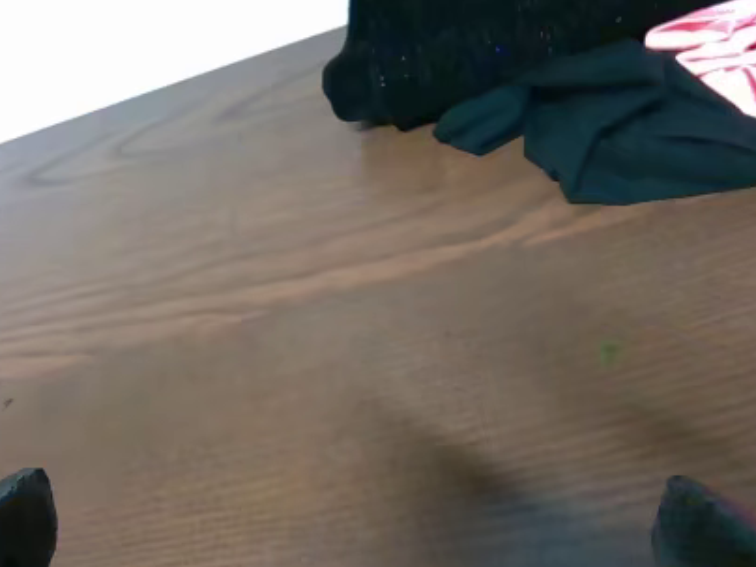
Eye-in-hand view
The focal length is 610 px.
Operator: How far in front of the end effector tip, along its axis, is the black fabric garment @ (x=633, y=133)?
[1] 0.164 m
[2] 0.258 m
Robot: 2
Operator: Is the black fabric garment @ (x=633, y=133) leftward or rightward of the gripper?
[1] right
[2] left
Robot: 1
